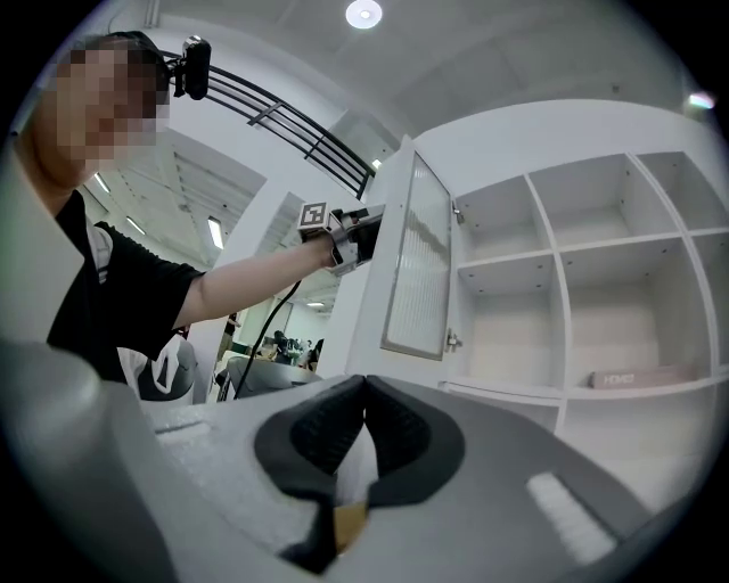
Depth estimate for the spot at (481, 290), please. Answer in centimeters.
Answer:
approximately 56.9 cm
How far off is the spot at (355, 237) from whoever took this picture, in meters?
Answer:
approximately 0.342 m
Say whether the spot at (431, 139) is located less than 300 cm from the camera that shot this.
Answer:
yes
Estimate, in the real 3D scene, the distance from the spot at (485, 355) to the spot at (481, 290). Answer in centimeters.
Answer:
approximately 23.8 cm
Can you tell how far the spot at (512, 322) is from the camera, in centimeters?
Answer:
approximately 49.1 cm
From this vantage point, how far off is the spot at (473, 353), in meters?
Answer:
approximately 0.553 m
